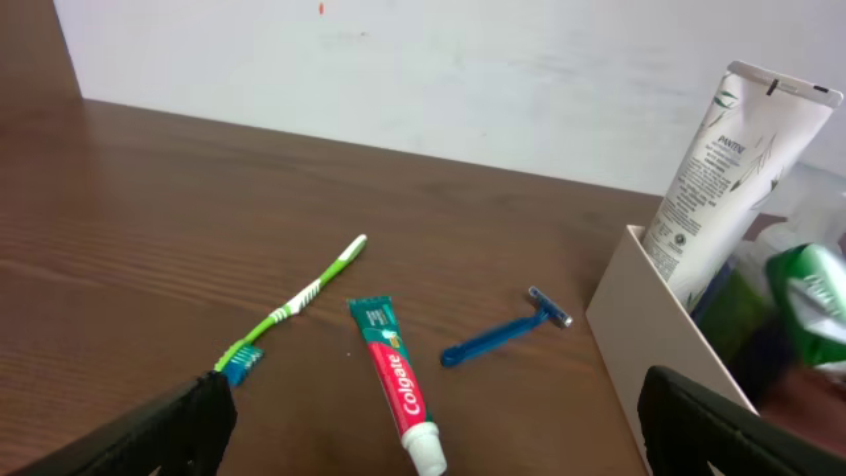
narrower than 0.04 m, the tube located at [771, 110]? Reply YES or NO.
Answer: NO
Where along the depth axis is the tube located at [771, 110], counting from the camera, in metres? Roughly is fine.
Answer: 0.23 m
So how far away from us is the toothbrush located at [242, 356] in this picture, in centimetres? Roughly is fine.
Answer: 28 cm
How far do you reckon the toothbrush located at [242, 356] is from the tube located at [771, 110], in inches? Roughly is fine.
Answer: 14 in
